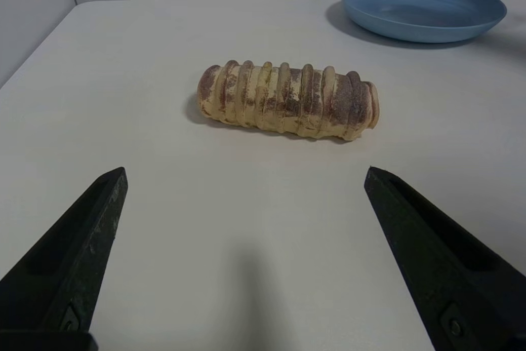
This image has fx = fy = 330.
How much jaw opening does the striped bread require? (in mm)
52

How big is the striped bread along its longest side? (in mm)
143

